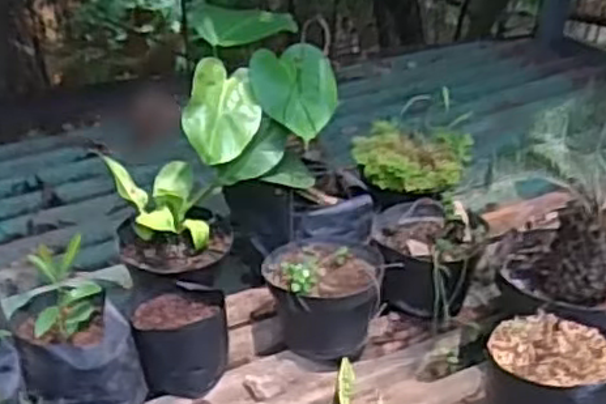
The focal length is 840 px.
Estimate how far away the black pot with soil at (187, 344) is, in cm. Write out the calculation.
Endpoints: (181, 281), (181, 397)
Actual size ≈ 16.5 cm
Size in the image = 397 - 281 = 116 px
Distance = focal length × actual size / size in the image = 840 × 16.5 / 116 = 119.5 cm
